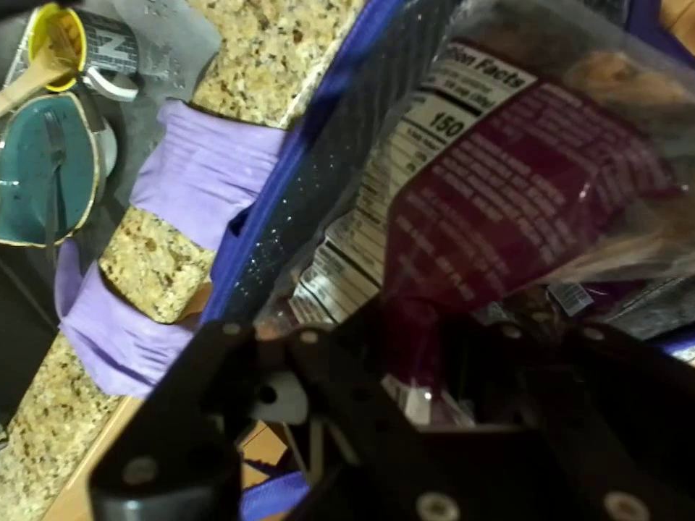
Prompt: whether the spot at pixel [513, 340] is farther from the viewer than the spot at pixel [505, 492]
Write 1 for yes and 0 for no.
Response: 1

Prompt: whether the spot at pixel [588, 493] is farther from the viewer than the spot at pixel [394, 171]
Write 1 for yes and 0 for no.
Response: 0

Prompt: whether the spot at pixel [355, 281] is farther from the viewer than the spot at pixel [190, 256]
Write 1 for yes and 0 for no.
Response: 0

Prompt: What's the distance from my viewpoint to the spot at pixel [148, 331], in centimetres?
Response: Around 48.5 cm.

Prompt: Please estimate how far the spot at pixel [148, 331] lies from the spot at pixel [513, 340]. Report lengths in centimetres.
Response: That's roughly 42.5 cm.

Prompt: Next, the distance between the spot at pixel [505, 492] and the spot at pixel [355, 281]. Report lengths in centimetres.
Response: About 8.7 cm apart.

